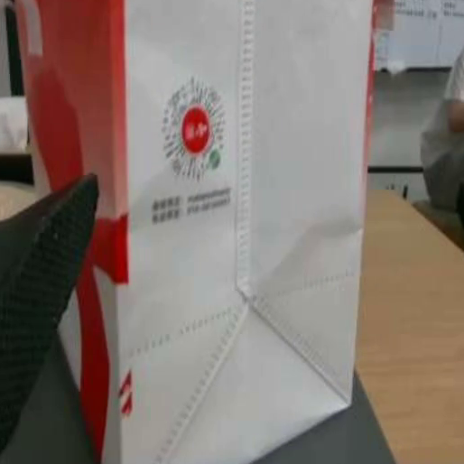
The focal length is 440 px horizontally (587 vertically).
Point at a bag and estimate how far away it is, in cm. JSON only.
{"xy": [199, 76], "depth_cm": 24.7}
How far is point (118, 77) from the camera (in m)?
0.217
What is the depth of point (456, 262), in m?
0.590
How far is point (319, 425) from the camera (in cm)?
34.0
